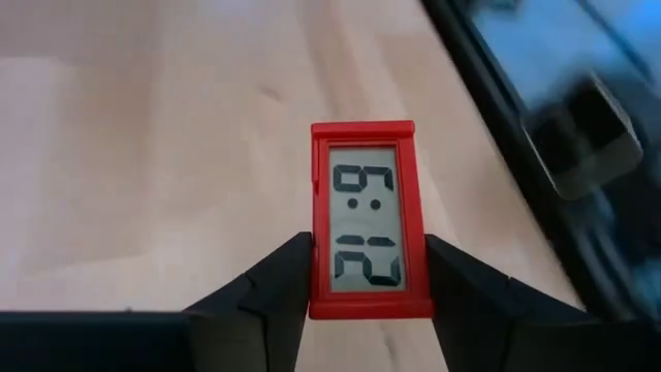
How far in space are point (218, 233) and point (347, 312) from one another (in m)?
0.081

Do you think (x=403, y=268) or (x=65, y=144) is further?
(x=65, y=144)

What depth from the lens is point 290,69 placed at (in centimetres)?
20.6

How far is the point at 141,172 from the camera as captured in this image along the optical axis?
0.164 m

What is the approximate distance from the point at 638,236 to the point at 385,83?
149mm

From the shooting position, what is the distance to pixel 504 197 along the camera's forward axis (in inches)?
6.82

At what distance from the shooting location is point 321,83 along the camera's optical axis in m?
0.203

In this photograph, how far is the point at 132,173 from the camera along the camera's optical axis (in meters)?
0.164

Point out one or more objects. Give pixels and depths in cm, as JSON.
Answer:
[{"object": "small display", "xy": [361, 233], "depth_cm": 10.5}]

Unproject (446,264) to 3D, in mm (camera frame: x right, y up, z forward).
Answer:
(28, -19, 84)

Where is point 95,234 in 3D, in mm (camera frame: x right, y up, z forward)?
(-106, -20, 148)

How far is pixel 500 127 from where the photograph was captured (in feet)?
0.637

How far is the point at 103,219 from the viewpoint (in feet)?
0.496

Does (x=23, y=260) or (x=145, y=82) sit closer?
(x=23, y=260)

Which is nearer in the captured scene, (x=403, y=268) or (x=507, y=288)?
(x=507, y=288)

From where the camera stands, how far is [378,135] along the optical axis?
11.5cm

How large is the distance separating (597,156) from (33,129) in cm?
27.7

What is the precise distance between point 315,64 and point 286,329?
175 millimetres
